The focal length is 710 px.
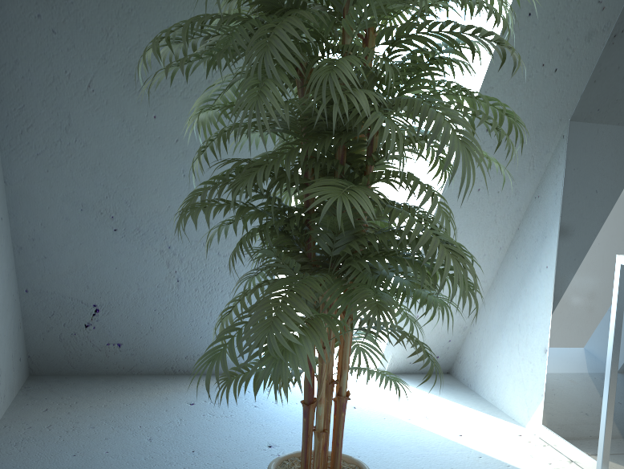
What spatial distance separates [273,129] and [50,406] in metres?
1.96

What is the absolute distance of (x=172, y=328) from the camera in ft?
11.4

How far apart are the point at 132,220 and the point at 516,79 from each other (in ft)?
5.45

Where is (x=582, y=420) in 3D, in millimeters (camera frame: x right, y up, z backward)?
(1060, -727, -2734)

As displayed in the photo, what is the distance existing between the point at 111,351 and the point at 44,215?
34.9 inches

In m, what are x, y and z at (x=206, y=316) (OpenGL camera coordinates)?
(-0.51, -0.39, -3.45)

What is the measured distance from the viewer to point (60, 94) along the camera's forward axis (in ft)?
8.48

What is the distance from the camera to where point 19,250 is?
3039 mm

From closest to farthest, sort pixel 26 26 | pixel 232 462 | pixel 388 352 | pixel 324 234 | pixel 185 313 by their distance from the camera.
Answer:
pixel 324 234 → pixel 26 26 → pixel 232 462 → pixel 185 313 → pixel 388 352

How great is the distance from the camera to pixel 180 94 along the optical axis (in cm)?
264

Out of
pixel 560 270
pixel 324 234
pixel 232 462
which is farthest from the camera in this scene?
pixel 560 270

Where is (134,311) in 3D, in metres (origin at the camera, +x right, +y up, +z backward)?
(-0.83, -0.36, -3.37)

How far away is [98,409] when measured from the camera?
3.12 metres

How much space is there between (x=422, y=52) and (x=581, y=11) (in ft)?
3.58

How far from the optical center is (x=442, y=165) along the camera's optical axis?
2.08 metres

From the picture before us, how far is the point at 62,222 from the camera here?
2.97 metres

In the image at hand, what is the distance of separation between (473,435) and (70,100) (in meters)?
2.10

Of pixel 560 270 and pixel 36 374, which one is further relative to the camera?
pixel 36 374

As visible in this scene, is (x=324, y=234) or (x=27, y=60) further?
(x=27, y=60)

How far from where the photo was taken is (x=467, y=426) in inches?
124

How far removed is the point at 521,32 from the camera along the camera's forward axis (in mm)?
2633

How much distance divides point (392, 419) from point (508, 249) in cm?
98

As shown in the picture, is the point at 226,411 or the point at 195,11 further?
the point at 226,411
